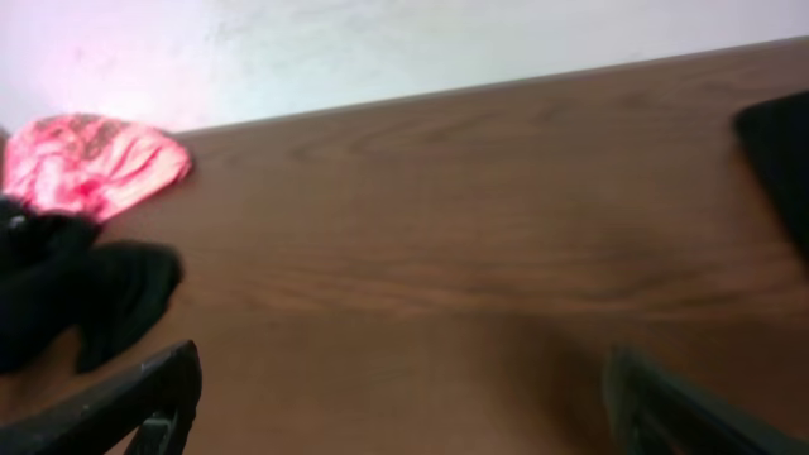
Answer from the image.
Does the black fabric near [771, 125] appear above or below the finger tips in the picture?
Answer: Above.
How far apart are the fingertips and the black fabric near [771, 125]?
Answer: Approximately 395 mm.
